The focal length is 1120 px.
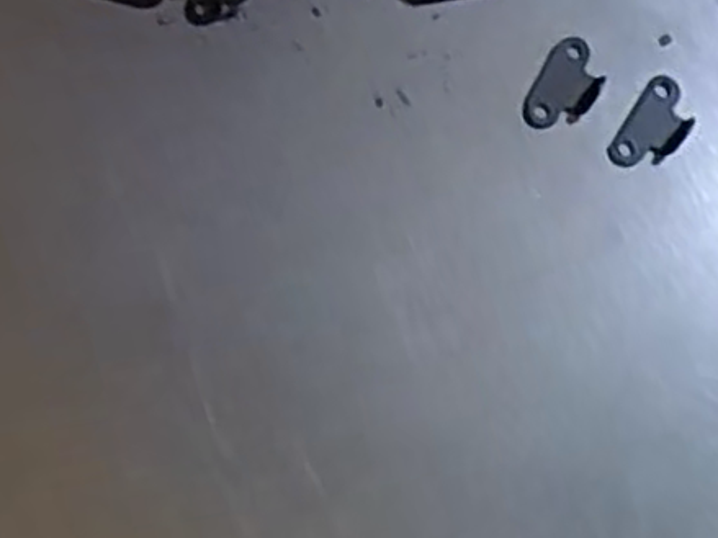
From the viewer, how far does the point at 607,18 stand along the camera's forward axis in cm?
33.2

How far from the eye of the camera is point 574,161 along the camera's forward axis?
1.067 ft

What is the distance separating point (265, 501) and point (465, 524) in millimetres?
54

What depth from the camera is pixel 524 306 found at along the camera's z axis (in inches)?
12.54

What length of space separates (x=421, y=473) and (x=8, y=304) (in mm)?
125

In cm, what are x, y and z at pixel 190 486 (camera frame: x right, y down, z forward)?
(-4.6, 5.9, 30.6)

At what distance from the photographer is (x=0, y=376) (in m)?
0.309

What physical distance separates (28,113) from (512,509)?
18.0cm

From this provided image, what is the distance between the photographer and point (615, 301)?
32.0 centimetres

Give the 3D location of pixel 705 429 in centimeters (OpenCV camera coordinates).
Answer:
(9.4, 4.4, 31.3)

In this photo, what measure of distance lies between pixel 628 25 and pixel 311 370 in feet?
0.452

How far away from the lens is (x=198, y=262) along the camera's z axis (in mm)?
317

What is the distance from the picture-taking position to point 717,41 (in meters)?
0.332

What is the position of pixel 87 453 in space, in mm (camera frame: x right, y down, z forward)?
(-75, 51, 306)

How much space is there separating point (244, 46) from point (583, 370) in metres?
0.135

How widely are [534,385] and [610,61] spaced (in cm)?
9.7

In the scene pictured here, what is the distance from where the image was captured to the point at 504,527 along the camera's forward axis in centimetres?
30.5

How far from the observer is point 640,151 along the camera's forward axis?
32.5 cm
